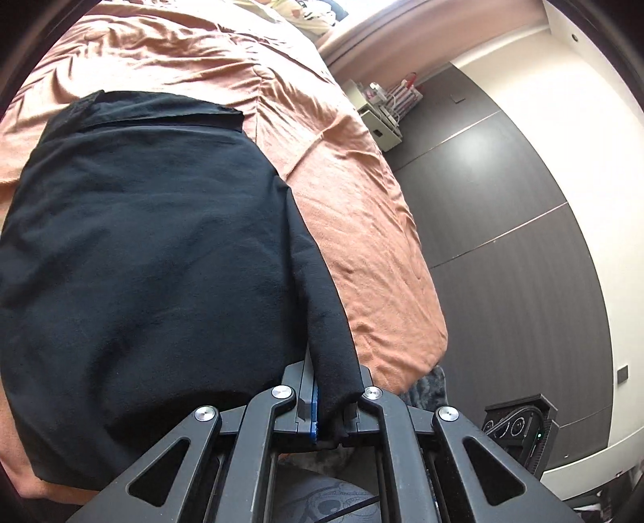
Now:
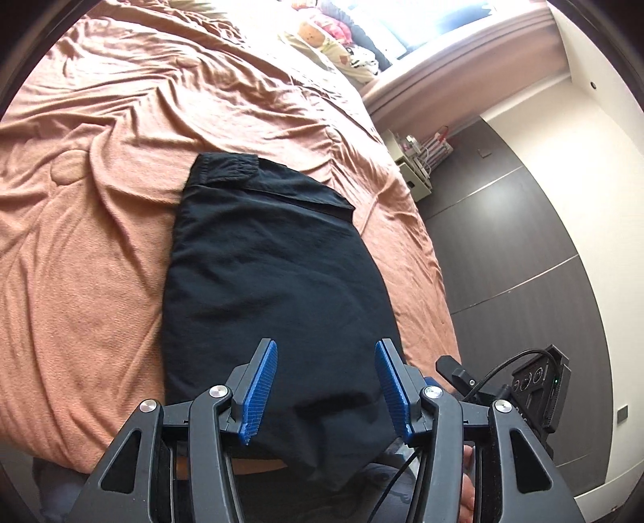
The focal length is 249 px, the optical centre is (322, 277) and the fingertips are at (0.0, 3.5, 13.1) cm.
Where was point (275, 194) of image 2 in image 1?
[117, 121]
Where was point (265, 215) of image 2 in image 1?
[93, 146]
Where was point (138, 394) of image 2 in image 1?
out of view
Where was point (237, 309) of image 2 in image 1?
[41, 278]
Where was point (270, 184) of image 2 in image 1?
[114, 112]
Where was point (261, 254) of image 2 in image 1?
[79, 194]
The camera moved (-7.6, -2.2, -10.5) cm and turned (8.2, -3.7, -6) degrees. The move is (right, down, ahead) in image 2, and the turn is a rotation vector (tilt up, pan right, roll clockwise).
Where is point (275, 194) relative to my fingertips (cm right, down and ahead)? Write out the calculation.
Match in image 1: (117, 121)
Lens distortion: too large to triangulate
Estimated depth ≈ 23.9 cm
Right of the camera ≈ -4.8 cm
Down from the camera ≈ -8.4 cm
Offset = (right, down, depth) − fingertips = (-4.8, -8.4, 23.9) − (0.0, 3.5, 13.1) = (-4.8, -11.9, 10.8) cm
Between the fingers? no
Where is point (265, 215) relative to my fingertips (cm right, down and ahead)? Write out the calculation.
Match in image 1: (93, 146)
Lens distortion: too large to triangulate
Estimated depth ≈ 22.3 cm
Right of the camera ≈ -5.4 cm
Down from the camera ≈ -5.8 cm
Offset = (right, down, depth) − fingertips = (-5.4, -5.8, 22.3) − (0.0, 3.5, 13.1) = (-5.4, -9.3, 9.2) cm
Between the fingers? no
